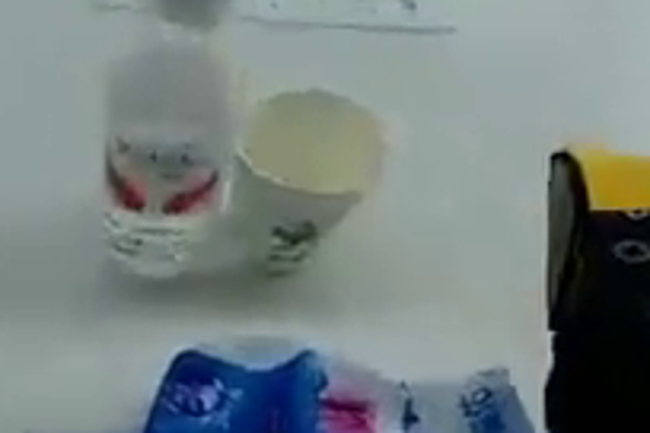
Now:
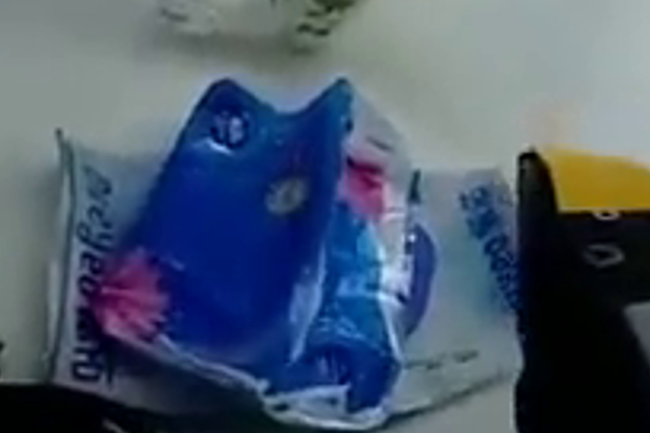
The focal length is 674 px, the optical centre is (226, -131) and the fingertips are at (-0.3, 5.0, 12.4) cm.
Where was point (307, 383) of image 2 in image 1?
out of view
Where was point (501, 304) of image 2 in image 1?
out of view
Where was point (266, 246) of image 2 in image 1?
out of view
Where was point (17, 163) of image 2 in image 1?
out of view
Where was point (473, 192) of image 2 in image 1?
[475, 395]
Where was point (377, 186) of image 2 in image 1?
[366, 422]
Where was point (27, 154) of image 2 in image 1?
out of view
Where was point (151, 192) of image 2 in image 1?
out of view
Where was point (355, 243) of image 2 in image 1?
out of view
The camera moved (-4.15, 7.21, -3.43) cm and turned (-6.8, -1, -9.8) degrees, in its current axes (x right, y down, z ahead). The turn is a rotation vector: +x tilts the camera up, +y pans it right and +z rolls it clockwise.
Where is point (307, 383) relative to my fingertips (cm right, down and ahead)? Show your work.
In image 1: out of view, so can't triangulate
Depth by eye ≈ 16.6 cm
Right of the camera ≈ 2.6 cm
Down from the camera ≈ 16.3 cm
From the fingertips = (right, down, depth) - fingertips = (2.6, 16.3, 16.6) - (-0.3, 5.0, 12.4) = (2.9, 11.3, 4.2) cm
Between the fingers? no
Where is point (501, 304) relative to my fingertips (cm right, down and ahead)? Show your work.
In image 1: out of view, so can't triangulate
Depth by eye ≈ 22.6 cm
Right of the camera ≈ 11.8 cm
Down from the camera ≈ 18.6 cm
From the fingertips = (right, down, depth) - fingertips = (11.8, 18.6, 22.6) - (-0.3, 5.0, 12.4) = (12.1, 13.6, 10.2) cm
Between the fingers? no
